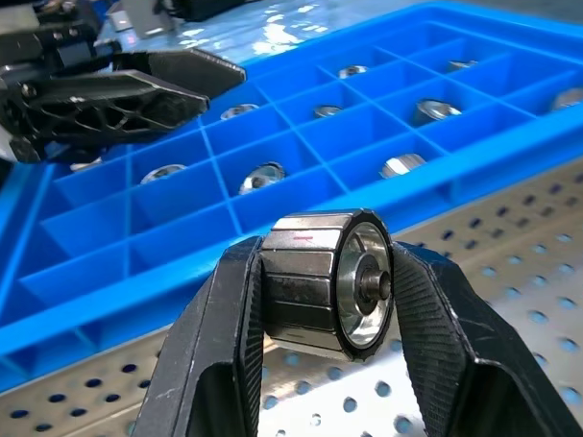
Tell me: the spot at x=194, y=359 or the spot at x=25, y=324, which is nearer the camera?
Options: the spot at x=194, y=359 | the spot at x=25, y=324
the spot at x=194, y=359
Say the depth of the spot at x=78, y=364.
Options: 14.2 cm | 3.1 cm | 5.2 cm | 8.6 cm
14.2 cm
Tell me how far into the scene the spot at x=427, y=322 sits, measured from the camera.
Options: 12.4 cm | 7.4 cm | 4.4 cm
7.4 cm
